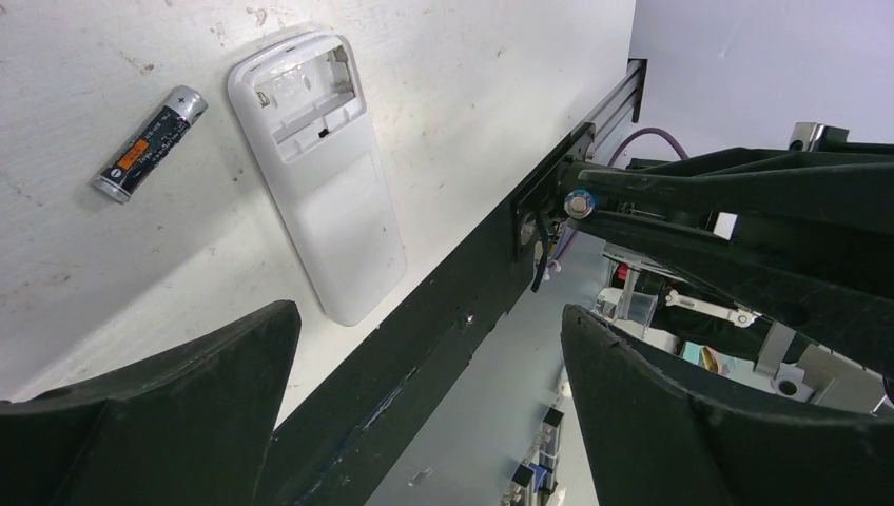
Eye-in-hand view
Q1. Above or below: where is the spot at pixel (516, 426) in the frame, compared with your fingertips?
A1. below

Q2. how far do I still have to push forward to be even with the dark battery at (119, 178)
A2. approx. 2.0 cm

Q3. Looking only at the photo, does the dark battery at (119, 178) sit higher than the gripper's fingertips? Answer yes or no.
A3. yes

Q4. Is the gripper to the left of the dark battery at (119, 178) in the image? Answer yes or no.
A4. no

